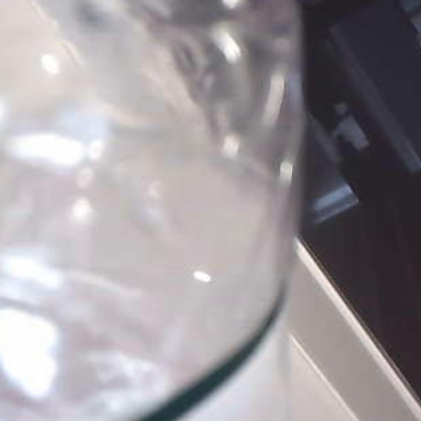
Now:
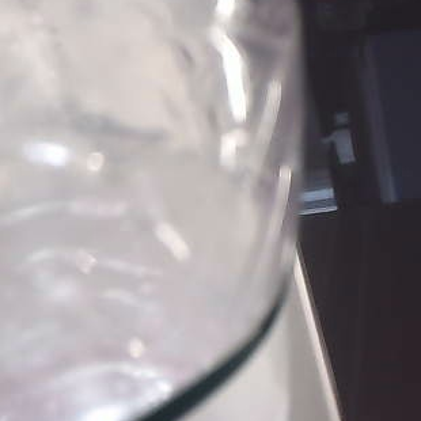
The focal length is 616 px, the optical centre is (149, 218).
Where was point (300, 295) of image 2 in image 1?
[335, 305]
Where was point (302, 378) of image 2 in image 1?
[370, 387]
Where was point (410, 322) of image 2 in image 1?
out of view
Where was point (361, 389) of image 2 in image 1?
out of view
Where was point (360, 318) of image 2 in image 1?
[404, 307]
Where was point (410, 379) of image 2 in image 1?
out of view
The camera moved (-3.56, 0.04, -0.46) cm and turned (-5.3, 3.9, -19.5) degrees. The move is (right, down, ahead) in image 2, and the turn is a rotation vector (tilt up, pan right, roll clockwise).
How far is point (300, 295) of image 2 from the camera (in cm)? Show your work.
In image 1: (335, 305)
Lens distortion: small
With the camera's turn undone = (335, 305) rotated by (5.3, -3.9, 19.5) degrees = (260, 296)
Parallax in x = 260 - 300 = -40 px
Pixels from centre = 260 - 149 = 111 px
Depth = (focal length * move right - pixels from centre * move ahead) / parallax = (616 * (-3.56) - 111 * (-0.46)) / (-40) = (-2192.96 - (-51.06)) / (-40) = -2141.9 / (-40) = 53.5 cm
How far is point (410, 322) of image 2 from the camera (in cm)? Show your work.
In image 1: out of view, so can't triangulate
Depth by eye ~ 52.8 cm
